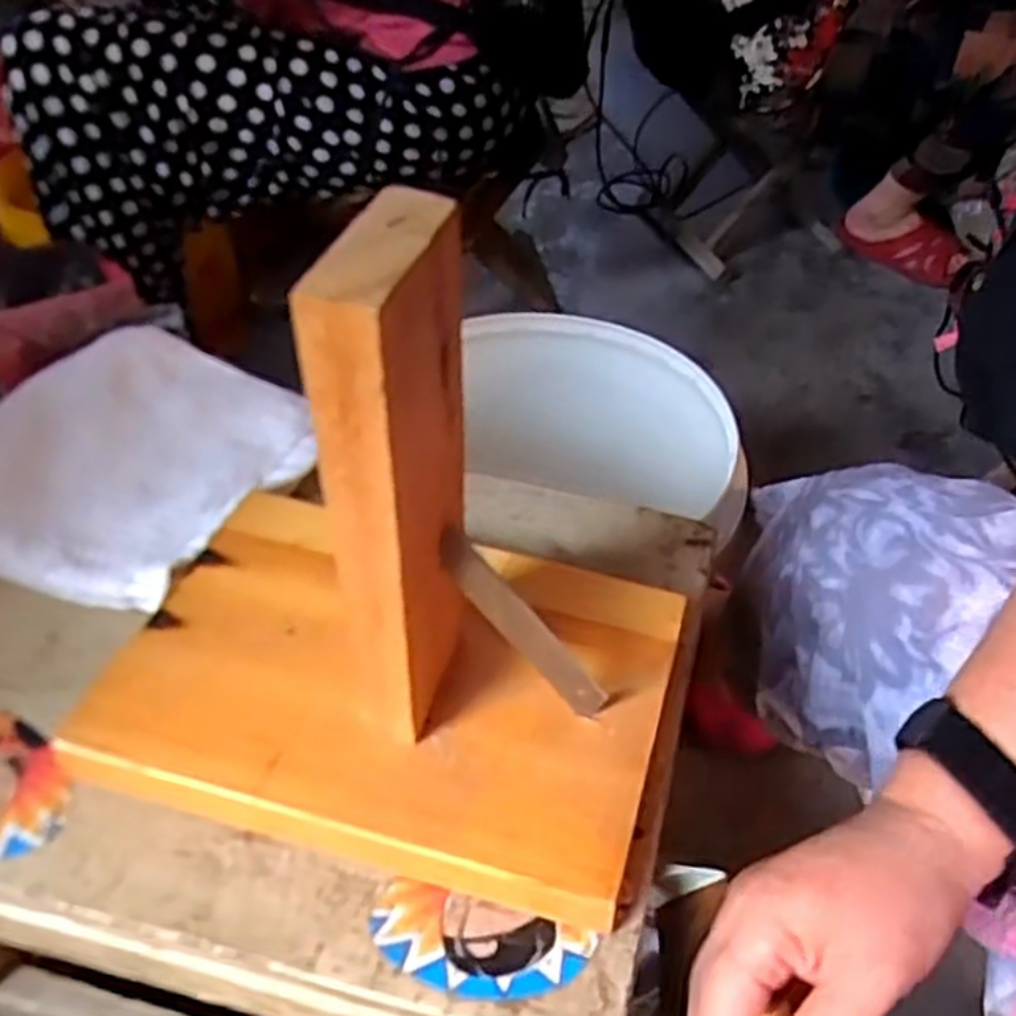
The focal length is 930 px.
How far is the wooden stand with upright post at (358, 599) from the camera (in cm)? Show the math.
Edges: (446, 198), (128, 794)
Actual span ≈ 22.4 cm
Span in pixels = √((446 − 128)² + (794 − 198)²) = 676 px
Depth = focal length × actual span / span in pixels = 930 × 22.4 / 676 = 30.8 cm
